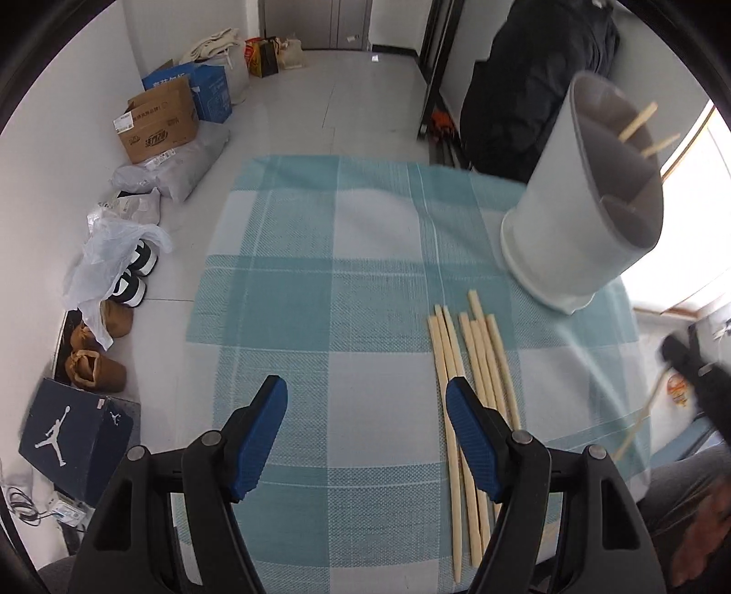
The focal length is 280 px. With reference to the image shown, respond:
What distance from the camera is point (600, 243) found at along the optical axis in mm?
126

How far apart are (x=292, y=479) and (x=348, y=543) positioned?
0.054 meters

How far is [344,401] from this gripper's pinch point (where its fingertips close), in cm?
4.3

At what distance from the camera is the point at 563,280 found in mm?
173

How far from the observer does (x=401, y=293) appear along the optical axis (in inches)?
7.89

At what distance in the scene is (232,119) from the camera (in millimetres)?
943

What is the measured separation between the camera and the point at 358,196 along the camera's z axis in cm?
23.4

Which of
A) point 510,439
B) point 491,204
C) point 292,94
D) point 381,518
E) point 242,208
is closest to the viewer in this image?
point 510,439

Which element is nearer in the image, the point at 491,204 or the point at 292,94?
the point at 491,204

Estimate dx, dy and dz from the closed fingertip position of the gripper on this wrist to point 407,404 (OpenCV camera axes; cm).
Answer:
(2.7, 2.3, 3.9)

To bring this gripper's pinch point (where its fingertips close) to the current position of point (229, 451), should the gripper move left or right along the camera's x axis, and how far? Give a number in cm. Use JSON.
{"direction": "left", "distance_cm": 3.9}

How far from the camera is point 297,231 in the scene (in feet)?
0.698

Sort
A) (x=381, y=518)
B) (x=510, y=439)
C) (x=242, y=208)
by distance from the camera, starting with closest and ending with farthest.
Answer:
(x=510, y=439), (x=381, y=518), (x=242, y=208)

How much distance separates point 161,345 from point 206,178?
1.928 feet

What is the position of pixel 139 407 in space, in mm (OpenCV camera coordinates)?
(-548, 233, 492)

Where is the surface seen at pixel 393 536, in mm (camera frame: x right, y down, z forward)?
(18, 138, 133)

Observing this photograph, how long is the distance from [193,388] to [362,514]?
13.3 centimetres

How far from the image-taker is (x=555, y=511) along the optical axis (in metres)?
0.141

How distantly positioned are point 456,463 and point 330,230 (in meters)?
0.193

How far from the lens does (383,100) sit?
42.44 inches

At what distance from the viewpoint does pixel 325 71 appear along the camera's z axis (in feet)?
3.996

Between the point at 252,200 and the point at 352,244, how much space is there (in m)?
0.101

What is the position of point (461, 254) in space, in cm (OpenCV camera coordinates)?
(7.9, -4.8, 21.9)

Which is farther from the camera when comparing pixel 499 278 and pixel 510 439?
pixel 499 278

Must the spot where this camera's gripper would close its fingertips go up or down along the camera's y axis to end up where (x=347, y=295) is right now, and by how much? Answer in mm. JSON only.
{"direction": "up", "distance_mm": 46}

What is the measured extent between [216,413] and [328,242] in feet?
0.482

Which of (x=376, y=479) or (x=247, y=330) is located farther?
(x=247, y=330)
